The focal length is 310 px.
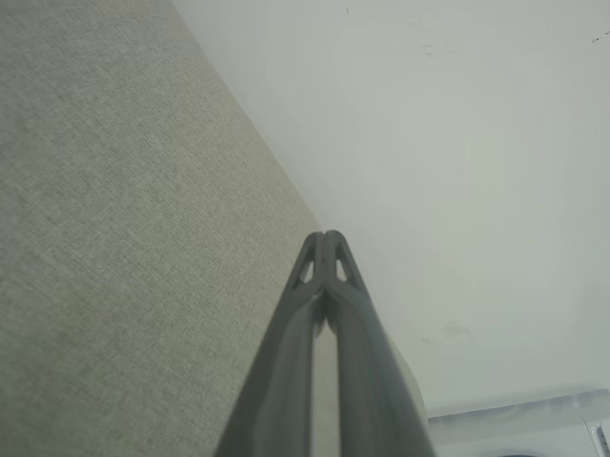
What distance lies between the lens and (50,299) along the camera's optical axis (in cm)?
14.5

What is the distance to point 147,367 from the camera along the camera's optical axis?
17.1 cm

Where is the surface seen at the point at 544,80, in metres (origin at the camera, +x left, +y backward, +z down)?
(-0.393, -0.460, -0.244)

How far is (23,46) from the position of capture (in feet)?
0.557

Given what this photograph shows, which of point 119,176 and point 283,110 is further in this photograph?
point 283,110

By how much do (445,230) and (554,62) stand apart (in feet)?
1.173

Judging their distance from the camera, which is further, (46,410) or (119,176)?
(119,176)

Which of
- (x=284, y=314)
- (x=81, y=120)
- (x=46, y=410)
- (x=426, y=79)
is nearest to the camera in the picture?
(x=284, y=314)

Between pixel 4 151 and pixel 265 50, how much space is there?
45.3cm

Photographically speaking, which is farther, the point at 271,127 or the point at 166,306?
the point at 271,127

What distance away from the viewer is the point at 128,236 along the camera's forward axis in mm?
185

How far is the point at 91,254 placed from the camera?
16.6 cm

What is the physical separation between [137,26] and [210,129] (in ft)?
0.310

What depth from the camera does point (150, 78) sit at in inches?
9.71

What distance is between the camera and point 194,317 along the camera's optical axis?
0.670ft

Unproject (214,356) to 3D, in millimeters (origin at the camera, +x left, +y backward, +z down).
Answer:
(56, -206, 80)

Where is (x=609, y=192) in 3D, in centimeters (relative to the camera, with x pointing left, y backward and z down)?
(-60.7, -54.8, -7.1)

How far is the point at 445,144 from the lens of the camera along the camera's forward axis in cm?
54.9

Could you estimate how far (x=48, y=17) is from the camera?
0.188 m

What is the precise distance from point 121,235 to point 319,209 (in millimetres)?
516

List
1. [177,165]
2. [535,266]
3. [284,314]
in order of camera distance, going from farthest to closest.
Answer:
[535,266]
[177,165]
[284,314]

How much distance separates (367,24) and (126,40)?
1.196 ft

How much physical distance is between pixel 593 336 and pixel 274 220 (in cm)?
99.8
